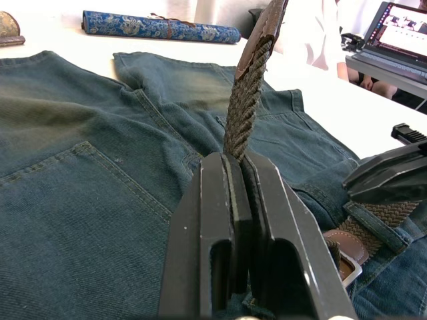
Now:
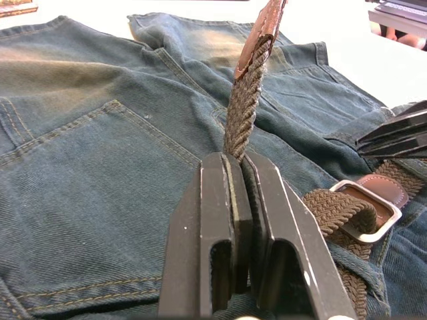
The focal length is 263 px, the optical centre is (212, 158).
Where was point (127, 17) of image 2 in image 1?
[113, 54]
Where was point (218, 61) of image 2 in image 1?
[197, 103]
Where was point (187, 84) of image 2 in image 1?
[162, 127]
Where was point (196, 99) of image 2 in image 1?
[168, 144]
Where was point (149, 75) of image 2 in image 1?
[123, 117]
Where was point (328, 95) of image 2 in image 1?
[301, 142]
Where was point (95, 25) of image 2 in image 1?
[79, 61]
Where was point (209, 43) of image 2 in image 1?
[190, 85]
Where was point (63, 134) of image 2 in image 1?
[24, 177]
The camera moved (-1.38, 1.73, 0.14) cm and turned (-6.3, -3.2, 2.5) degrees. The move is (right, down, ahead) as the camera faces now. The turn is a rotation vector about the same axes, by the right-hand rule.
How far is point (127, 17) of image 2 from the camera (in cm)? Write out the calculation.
Match in image 1: (113, 54)
Lens distortion: small
Without the rotation = (113, 54) rotated by (6.3, 3.2, -2.5) degrees = (120, 26)
Parallax in y = 26 - 17 = 9 px, too small to triangulate
Estimated depth ≈ 43.1 cm
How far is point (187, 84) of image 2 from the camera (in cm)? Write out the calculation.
Match in image 1: (162, 127)
Lens distortion: small
Without the rotation = (162, 127) rotated by (6.3, 3.2, -2.5) degrees = (174, 100)
Parallax in y = 100 - 84 = 16 px
Pixels from centre = 100 - 158 = -58 px
Depth = (focal length × move down - pixels from centre × move ahead) / parallax = (263 × 1.73 - (-58) × 0.14) / 16 = (454.99 - (-8.12)) / 16 = 463.11 / 16 = 28.9 cm
